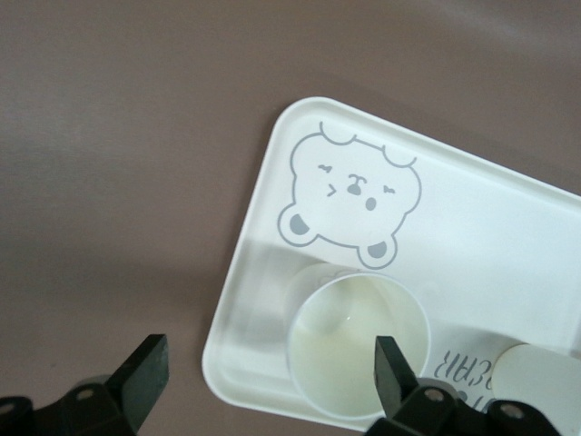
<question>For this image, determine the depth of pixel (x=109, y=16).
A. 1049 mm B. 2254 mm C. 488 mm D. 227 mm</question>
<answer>D.</answer>
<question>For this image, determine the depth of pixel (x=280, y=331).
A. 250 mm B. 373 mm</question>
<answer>A.</answer>
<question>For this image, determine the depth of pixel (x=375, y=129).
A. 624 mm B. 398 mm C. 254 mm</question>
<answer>C.</answer>
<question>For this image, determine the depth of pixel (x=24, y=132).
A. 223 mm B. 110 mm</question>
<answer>A.</answer>
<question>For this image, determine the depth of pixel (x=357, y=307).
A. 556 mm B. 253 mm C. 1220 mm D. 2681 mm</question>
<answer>B.</answer>
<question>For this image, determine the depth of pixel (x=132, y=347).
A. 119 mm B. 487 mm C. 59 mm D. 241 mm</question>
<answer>D.</answer>
